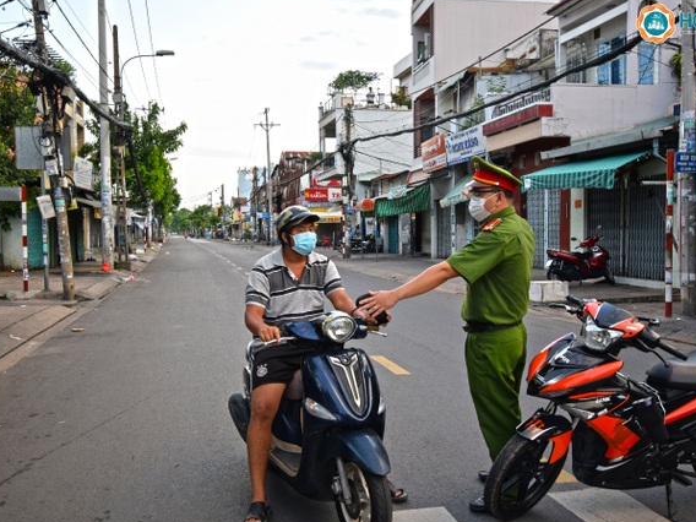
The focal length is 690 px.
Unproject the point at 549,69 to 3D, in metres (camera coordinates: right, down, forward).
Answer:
(7.57, -7.20, 25.93)

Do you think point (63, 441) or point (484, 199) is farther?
point (63, 441)

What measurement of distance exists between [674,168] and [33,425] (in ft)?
32.1

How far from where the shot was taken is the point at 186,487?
4.20 m

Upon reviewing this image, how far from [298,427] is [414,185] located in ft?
99.4

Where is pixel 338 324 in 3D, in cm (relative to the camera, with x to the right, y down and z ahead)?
(-4, 31, 337)

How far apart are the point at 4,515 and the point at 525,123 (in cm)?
1845

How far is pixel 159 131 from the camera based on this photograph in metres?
39.3

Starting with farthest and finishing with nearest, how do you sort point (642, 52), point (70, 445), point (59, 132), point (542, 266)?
point (542, 266)
point (642, 52)
point (59, 132)
point (70, 445)

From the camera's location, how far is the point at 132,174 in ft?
138

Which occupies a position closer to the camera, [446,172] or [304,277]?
[304,277]

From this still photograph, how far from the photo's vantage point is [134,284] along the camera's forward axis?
20.2 meters

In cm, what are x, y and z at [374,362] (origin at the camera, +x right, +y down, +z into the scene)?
(31, 117, 795)

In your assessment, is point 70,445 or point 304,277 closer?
point 304,277

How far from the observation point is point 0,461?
4761 mm

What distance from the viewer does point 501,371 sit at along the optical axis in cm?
374

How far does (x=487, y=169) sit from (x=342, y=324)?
1188 mm

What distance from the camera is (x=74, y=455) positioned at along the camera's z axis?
4.85m

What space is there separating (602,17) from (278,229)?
19119mm

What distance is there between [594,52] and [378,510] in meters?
20.5

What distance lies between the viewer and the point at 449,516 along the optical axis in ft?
12.3

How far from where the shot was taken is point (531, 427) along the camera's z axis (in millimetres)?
3555

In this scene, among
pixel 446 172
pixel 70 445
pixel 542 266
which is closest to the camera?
pixel 70 445
